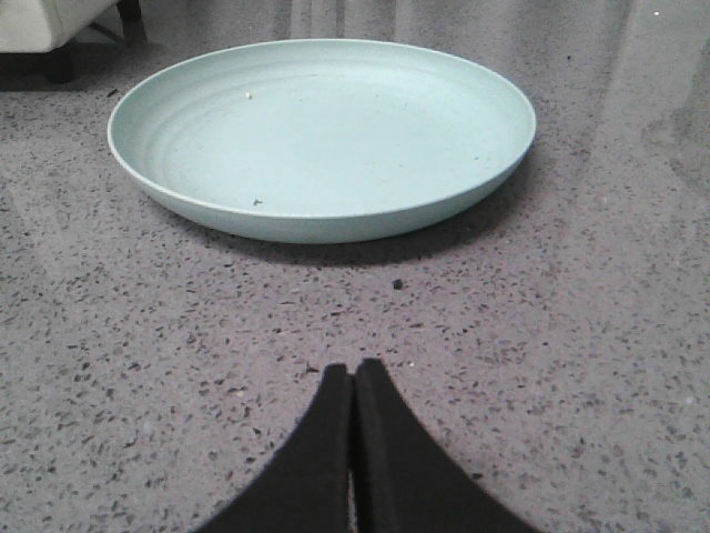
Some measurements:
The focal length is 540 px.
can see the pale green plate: Yes
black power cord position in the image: Not in this picture
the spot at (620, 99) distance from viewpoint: 34.2 cm
